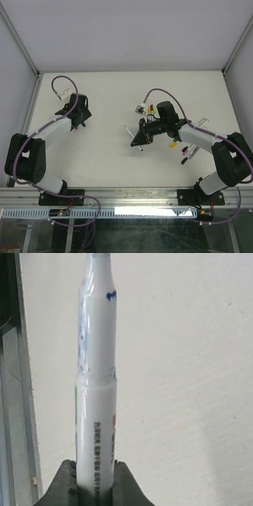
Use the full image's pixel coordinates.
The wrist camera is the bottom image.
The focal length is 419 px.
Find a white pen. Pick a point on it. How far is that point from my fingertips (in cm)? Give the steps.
Where the fingertips would meet: at (97, 470), depth ≈ 14.9 cm
White pen: at (97, 365), depth ≈ 9.9 cm
Forward = object depth − fingertip depth = 9.9 − 14.9 = -5.0 cm
Right of the fingertips ≈ 0.0 cm
Down from the fingertips ≈ -3.1 cm
Distance = √(forward² + right² + down²) = √((-5.0)² + 0.0² + (-3.1)²) = 5.9 cm
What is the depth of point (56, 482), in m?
0.120
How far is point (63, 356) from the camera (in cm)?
34.9
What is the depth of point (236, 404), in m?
0.241
